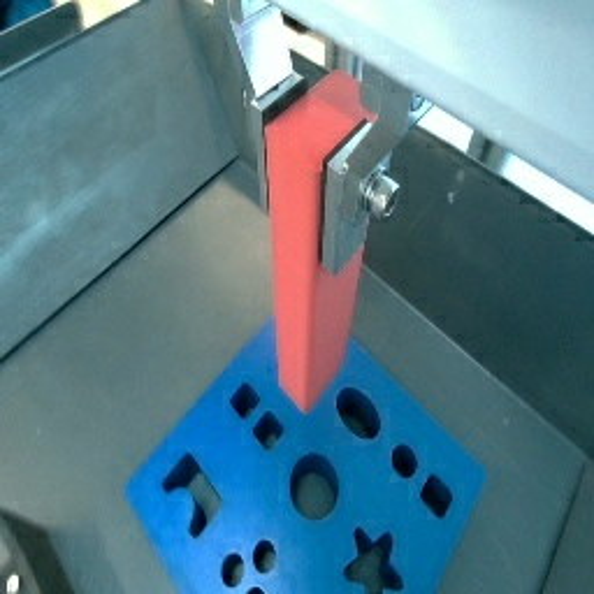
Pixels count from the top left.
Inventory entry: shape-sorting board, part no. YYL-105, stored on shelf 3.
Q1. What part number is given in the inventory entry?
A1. YYL-105

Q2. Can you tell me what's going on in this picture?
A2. A metal gripper holds a long red block upright over a blue board with variously shaped holes, inside a grey metal bin.

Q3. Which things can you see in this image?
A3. I can see a metal gripper, a long red block, a blue board with cut-out holes and a grey metal bin.

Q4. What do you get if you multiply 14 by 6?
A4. 84

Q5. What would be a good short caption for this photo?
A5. Gripper holding a red block

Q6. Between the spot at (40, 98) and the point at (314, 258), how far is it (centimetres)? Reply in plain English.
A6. About 45.9 centimeters.

